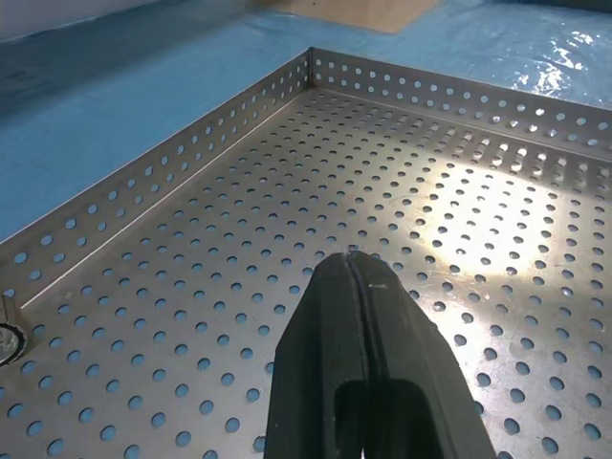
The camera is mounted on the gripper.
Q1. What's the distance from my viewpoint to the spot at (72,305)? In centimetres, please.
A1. 21.4 cm

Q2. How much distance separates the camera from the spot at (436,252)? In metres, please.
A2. 0.241 m

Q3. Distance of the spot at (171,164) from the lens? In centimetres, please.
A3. 28.0 cm

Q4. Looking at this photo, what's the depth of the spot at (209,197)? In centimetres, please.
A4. 28.1 cm

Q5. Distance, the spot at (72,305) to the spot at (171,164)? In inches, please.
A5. 4.7 in

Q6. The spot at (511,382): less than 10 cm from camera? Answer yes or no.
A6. no

